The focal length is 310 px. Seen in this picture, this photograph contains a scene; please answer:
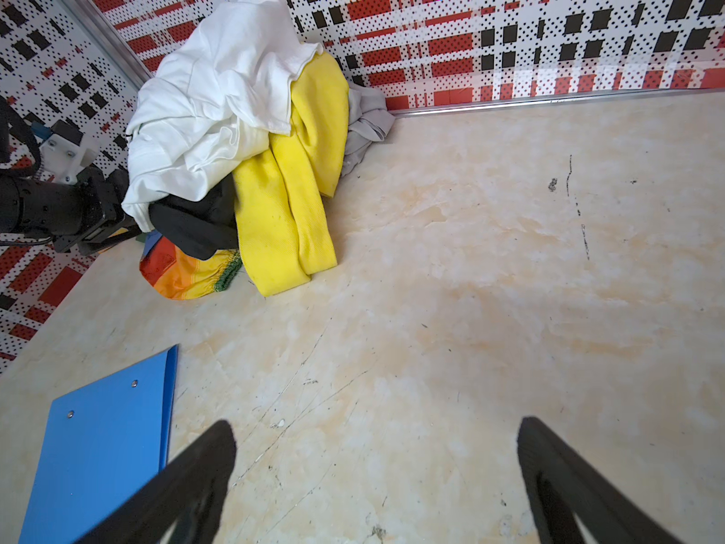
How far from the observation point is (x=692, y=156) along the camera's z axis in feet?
1.010

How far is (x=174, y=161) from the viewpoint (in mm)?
371

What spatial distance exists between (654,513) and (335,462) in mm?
233

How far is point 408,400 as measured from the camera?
0.925ft

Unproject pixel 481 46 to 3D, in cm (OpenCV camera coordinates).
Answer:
(17.9, -31.6, 44.1)

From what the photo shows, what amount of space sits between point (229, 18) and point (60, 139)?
254mm

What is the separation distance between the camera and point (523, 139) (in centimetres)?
39.6

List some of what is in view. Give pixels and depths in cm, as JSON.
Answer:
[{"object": "blue folder", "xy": [103, 448], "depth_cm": 35.3}]

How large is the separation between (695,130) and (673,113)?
3.6 centimetres

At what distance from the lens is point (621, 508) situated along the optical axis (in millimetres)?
61

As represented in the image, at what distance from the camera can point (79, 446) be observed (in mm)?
365

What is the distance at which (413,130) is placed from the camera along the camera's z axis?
479 mm

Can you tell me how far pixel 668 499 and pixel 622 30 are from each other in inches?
19.10

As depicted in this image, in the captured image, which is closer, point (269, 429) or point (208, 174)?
point (269, 429)

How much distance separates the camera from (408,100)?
547 millimetres

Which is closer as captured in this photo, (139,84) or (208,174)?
(208,174)

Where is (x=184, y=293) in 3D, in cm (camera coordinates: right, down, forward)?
(-24.0, 2.8, 43.0)

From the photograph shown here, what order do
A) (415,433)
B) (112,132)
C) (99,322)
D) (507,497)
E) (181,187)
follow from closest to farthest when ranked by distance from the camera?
(507,497) < (415,433) < (181,187) < (99,322) < (112,132)
